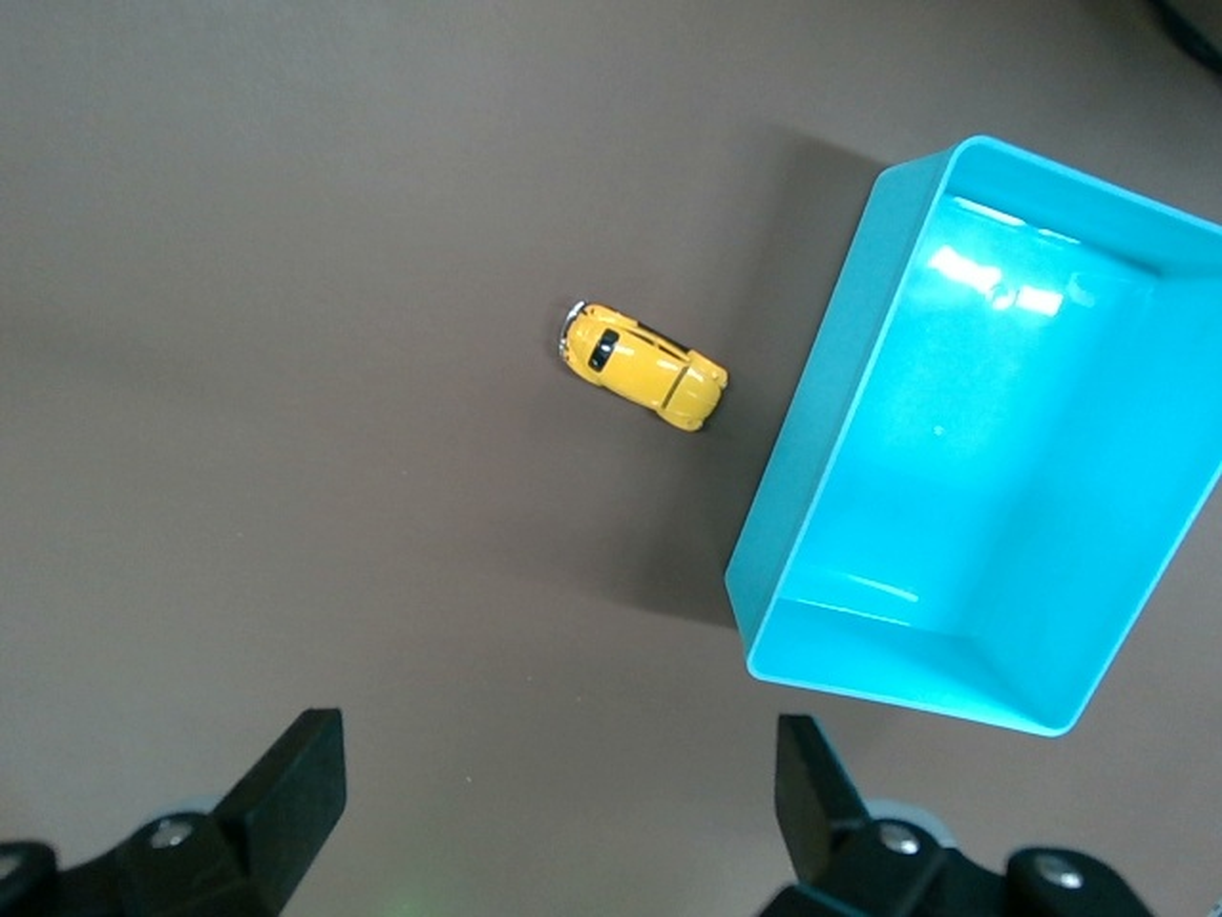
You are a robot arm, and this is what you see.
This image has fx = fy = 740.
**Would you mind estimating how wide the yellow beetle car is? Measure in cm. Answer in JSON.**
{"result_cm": 4.3}

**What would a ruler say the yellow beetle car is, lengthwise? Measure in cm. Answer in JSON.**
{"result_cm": 10.9}

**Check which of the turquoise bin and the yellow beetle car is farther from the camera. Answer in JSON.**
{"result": "turquoise bin"}

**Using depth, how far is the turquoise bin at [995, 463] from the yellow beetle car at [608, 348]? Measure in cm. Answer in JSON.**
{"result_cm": 30.1}

